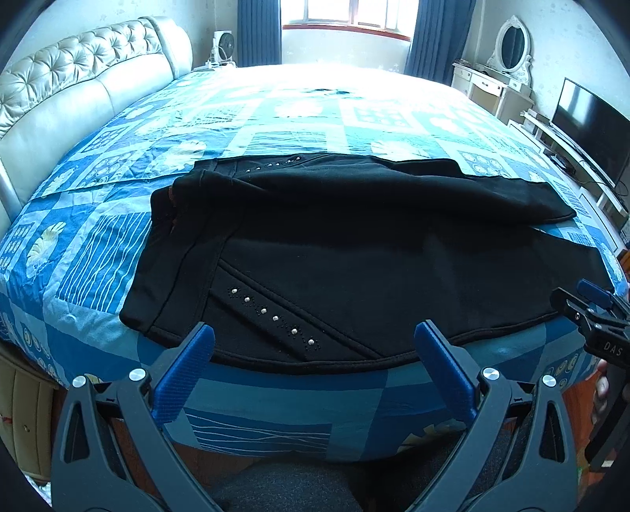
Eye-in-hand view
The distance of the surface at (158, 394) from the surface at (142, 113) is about 39.8 in.
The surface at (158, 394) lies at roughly 2.3 in from the camera.
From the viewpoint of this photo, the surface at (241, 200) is 9.9 in away.
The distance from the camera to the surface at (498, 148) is 20.2 in.
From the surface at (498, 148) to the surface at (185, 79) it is 62.2 in.
